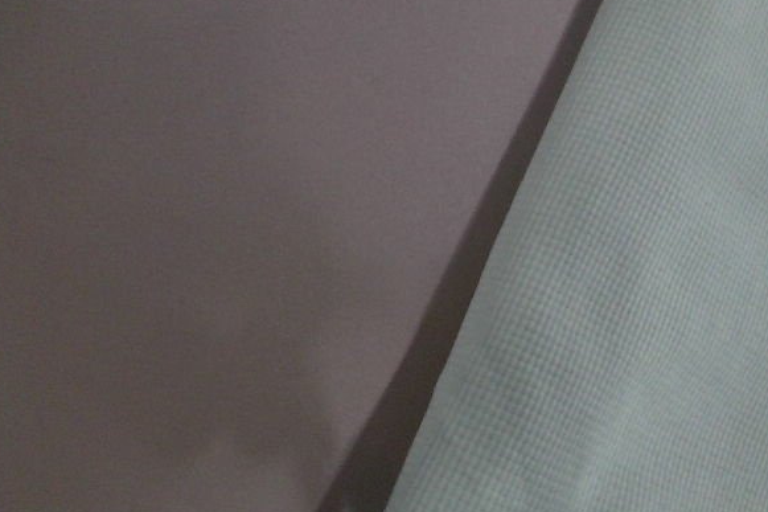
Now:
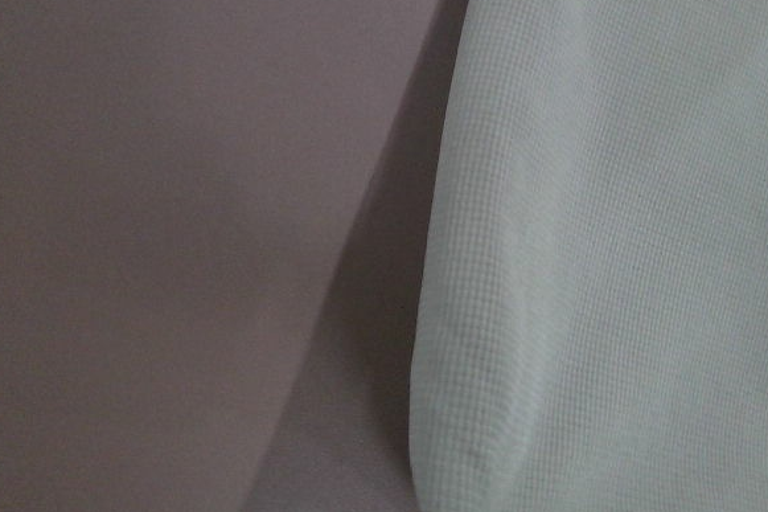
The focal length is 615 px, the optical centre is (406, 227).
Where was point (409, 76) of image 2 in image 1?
[526, 111]
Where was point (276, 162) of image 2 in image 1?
[370, 192]
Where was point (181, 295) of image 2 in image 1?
[247, 334]
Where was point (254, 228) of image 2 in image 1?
[337, 265]
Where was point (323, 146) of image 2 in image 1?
[423, 180]
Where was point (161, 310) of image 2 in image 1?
[223, 348]
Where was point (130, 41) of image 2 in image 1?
[225, 42]
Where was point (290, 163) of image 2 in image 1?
[384, 195]
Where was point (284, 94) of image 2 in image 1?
[386, 118]
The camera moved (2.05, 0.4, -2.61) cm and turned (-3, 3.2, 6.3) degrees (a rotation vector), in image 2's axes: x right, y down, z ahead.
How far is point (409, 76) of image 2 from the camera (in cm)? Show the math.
Match in image 1: (526, 111)
Lens distortion: small
With the camera's turn undone = (526, 111) rotated by (3, -3.2, -6.3) degrees = (477, 68)
Shift in x = 477 − 409 = 68 px
Pixels from centre = 477 − 406 = 71 px
Depth = (focal length × move right − pixels from centre × move ahead) / shift = (615 × 2.05 − 71 × (-2.61)) / 68 = (1260.75 − (-185.31)) / 68 = 1446.06 / 68 = 21.3 cm
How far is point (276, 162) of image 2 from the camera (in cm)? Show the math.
Match in image 1: (370, 192)
Lens distortion: small
With the camera's turn undone = (370, 192) rotated by (3, -3.2, -6.3) degrees = (330, 165)
Shift in x = 330 − 276 = 54 px
Pixels from centre = 330 − 406 = -76 px
Depth = (focal length × move right − pixels from centre × move ahead) / shift = (615 × 2.05 − (-76) × (-2.61)) / 54 = (1260.75 − 198.36) / 54 = 1062.39 / 54 = 19.7 cm
